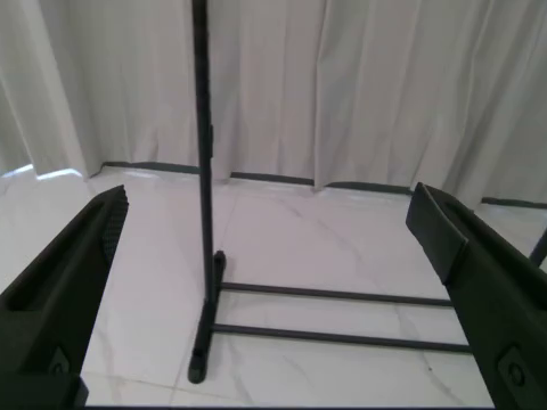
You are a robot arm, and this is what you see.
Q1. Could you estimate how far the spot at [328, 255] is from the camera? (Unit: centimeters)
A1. 118.6

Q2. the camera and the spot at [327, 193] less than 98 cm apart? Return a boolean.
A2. False

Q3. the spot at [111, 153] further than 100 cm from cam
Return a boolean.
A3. True

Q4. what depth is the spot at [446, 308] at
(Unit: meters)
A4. 1.044

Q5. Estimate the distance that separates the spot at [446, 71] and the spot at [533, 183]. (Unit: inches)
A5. 22.3

